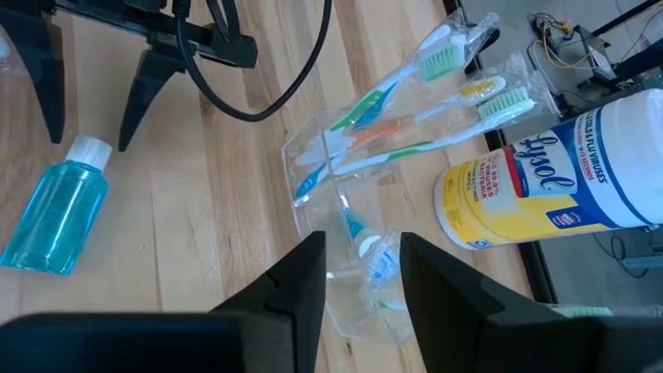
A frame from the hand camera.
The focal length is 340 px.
Going 8 cm along the direction the fingers point: short of the cap seen at (90, 150) still? Yes or no?
Answer: Yes.
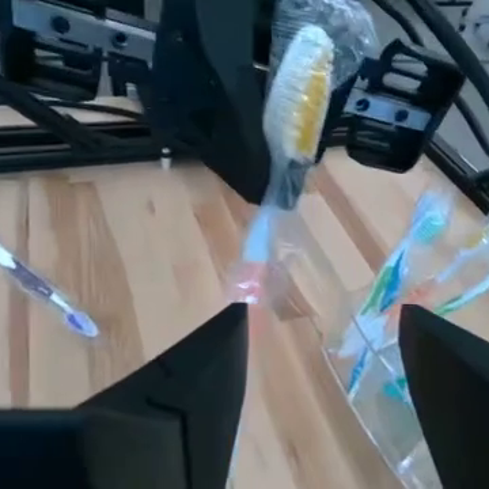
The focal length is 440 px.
Going 60 cm along the direction the fingers point: short of the toothbrush seen at (33, 284) still? Yes or no?
Answer: No.
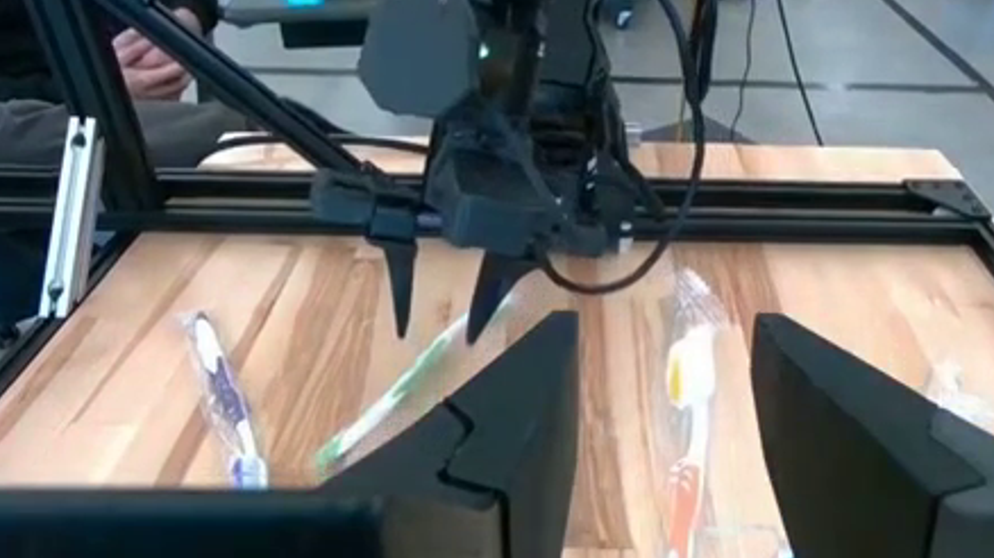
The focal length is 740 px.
Going 17 cm along the direction the fingers point: short of the toothbrush seen at (691, 357) still? Yes or no?
Answer: Yes.
